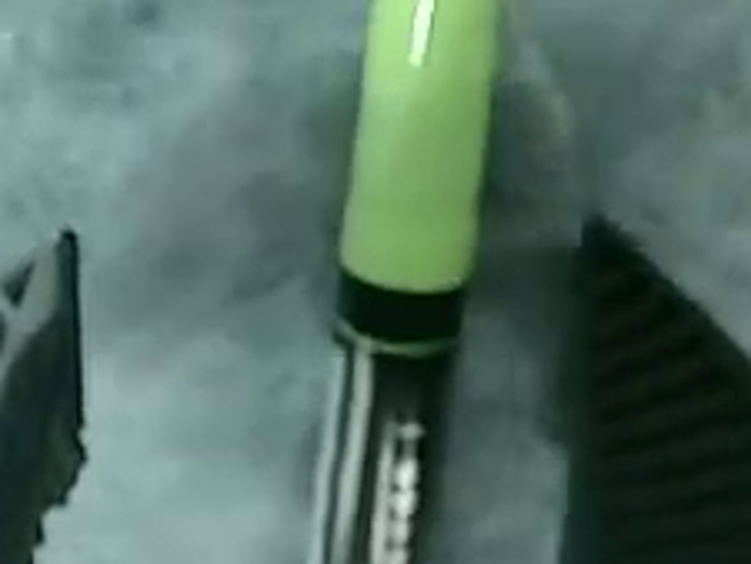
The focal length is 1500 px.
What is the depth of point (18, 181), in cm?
12.7
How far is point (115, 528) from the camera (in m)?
0.133
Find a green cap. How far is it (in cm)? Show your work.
Location: (425, 121)
Opposite edges: (359, 104), (491, 120)
Span in pixels = √((491 - 359)² + (120 - 104)²) = 133 px
Physical span ≈ 1.0 cm
Distance from the camera = focal length × physical span / span in pixels = 1500 × 1.0 / 133 = 11.3 cm
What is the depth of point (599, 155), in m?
0.122
